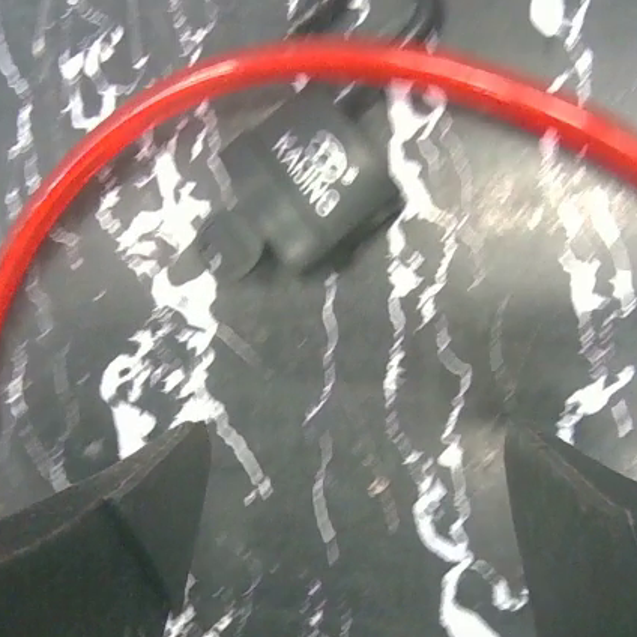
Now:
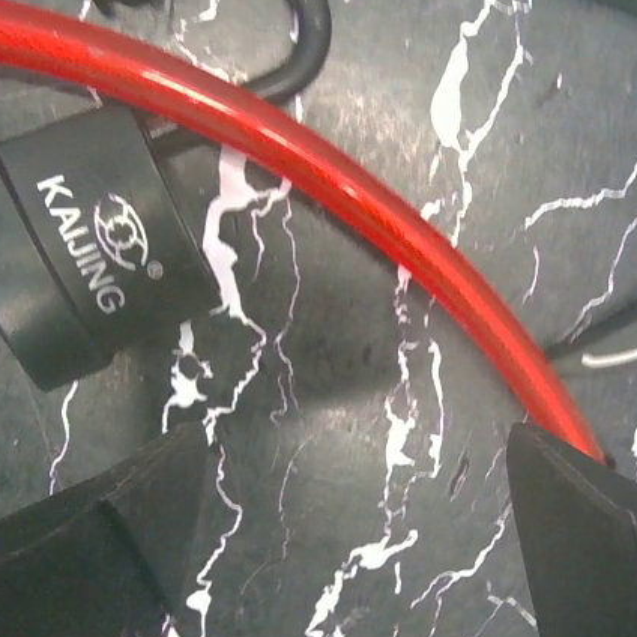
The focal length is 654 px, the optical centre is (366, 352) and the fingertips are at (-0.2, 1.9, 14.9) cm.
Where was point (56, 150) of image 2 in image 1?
[280, 122]
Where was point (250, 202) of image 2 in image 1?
[417, 129]
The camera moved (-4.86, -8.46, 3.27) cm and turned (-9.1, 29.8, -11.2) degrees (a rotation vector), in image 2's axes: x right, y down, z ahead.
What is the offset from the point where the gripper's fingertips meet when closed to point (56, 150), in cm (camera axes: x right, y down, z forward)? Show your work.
Same point in image 1: (280, 122)
Lens distortion: small
Corrected for the turn = (280, 122) rotated by (9.1, -29.8, 11.2) degrees = (-76, -133)
Disparity in y = -133 - 150 = -283 px
Pixels from centre = -133 - 352 = -485 px
Depth = (focal length · move down - pixels from centre · move ahead) / disparity = (654 · (-8.46) - (-485) · 3.27) / (-283) = (-5532.84 - (-1585.95)) / (-283) = -3946.89 / (-283) = 13.9 cm
Right of the camera = (x - centre x) · depth / focal length = (56 - 366) · 13.9 / 654 = -6.6 cm
Down from the camera = (y - centre y) · depth / focal length = (150 - 352) · 13.9 / 654 = -4.3 cm
From the fingertips = (right, down, depth) - fingertips = (-6.6, -4.3, 13.9) - (-0.2, 1.9, 14.9) = (-6.4, -6.2, -1.0) cm
Between the fingers? no
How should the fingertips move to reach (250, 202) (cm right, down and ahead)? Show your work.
Same point in image 1: (417, 129)
Lens distortion: small
Corrected for the turn = (417, 129) rotated by (9.1, -29.8, 11.2) degrees = (113, -42)
Disparity in y = -42 - 202 = -244 px
Pixels from centre = -42 - 352 = -394 px
Depth = (focal length · move down - pixels from centre · move ahead) / disparity = (654 · (-8.46) - (-394) · 3.27) / (-244) = (-5532.84 - (-1288.38)) / (-244) = -4244.46 / (-244) = 17.4 cm
Right of the camera = (x - centre x) · depth / focal length = (250 - 366) · 17.4 / 654 = -3.1 cm
Down from the camera = (y - centre y) · depth / focal length = (202 - 352) · 17.4 / 654 = -4.0 cm
From the fingertips = (right, down, depth) - fingertips = (-3.1, -4.0, 17.4) - (-0.2, 1.9, 14.9) = (-2.9, -5.9, 2.5) cm
Between the fingers? no
